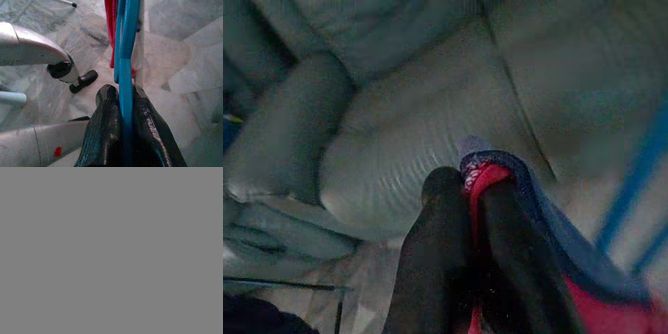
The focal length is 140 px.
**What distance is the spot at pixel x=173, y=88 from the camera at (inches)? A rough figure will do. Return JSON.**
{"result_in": 26}

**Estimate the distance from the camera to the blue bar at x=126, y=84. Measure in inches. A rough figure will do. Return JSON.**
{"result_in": 3}

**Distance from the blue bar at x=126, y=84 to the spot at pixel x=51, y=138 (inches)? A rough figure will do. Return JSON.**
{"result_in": 10}

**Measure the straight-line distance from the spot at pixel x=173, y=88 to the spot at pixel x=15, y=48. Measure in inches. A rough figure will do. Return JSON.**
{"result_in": 25}

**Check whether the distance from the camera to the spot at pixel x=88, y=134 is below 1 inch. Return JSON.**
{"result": false}

